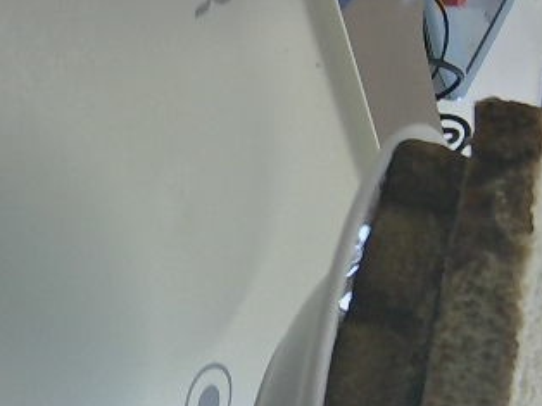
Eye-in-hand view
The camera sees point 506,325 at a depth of 0.14 metres.
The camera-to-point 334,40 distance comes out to 0.40 metres.
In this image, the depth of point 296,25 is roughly 0.37 metres.
